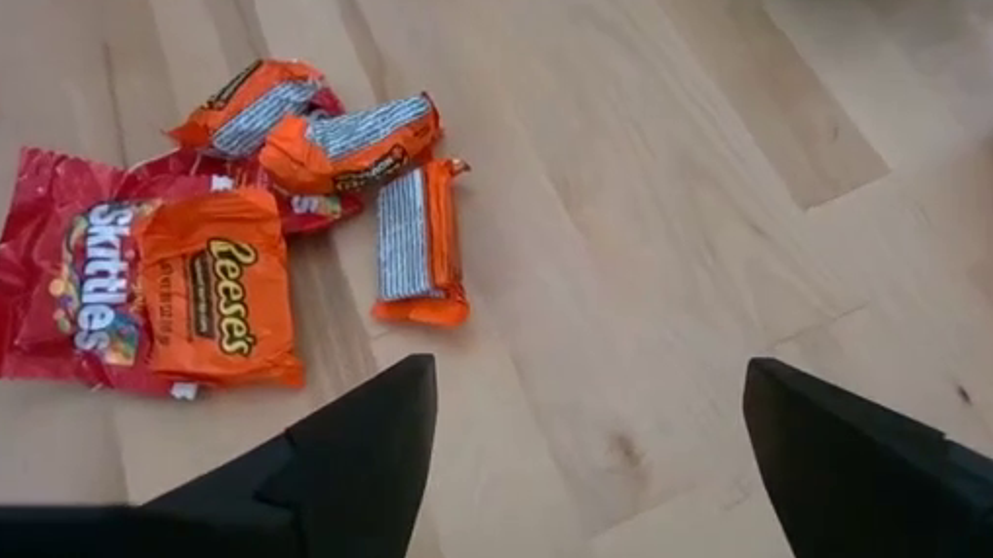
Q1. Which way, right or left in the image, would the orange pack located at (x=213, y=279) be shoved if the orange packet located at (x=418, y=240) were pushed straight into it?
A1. left

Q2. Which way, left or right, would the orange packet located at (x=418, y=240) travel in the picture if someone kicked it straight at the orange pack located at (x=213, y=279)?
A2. left

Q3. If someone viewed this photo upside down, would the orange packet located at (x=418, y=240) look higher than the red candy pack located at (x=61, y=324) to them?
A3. no

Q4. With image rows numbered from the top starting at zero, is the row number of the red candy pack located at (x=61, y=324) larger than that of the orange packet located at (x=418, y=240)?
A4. yes

